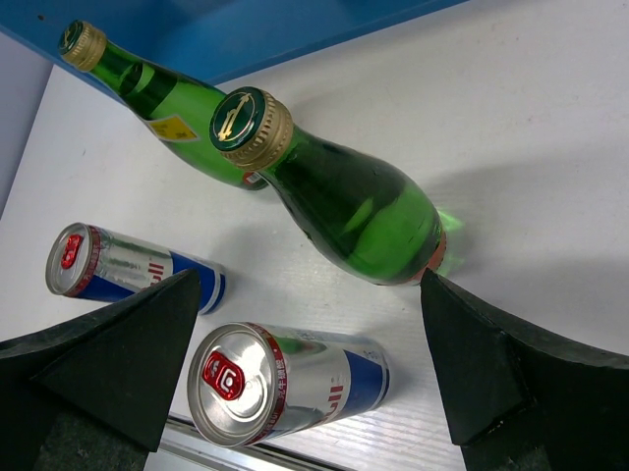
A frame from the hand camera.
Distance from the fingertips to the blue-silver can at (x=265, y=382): 0.05 metres.
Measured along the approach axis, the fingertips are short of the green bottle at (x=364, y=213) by 0.04 metres.
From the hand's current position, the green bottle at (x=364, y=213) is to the right.
